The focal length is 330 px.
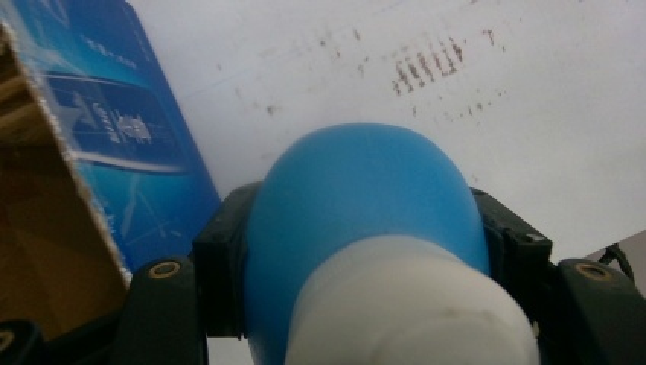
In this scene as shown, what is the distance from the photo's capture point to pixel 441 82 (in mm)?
306

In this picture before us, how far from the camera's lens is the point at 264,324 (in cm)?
7.8

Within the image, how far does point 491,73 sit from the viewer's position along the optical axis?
30.9cm

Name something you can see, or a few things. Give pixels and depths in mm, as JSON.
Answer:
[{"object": "blue bottle", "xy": [366, 221], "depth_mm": 75}, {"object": "white sheet", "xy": [534, 152], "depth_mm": 319}]

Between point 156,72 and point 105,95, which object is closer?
point 105,95

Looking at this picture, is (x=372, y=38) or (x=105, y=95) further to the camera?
(x=372, y=38)

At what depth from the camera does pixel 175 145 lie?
24.8 centimetres

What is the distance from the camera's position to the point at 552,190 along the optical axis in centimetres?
32.5

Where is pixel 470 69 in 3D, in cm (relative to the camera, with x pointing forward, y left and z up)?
(30.7, -13.7, 10.6)

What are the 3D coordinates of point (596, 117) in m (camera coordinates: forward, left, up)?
(0.319, -0.266, 0.064)

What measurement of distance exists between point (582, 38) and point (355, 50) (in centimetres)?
21.7

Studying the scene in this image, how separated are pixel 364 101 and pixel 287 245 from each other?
9.74 inches

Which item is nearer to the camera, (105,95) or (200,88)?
(105,95)

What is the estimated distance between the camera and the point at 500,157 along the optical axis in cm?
31.8

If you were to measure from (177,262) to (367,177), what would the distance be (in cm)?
4.9

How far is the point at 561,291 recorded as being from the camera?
0.070 metres

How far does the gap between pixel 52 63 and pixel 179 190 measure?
10.0 centimetres

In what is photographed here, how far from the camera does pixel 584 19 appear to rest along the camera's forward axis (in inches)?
12.16
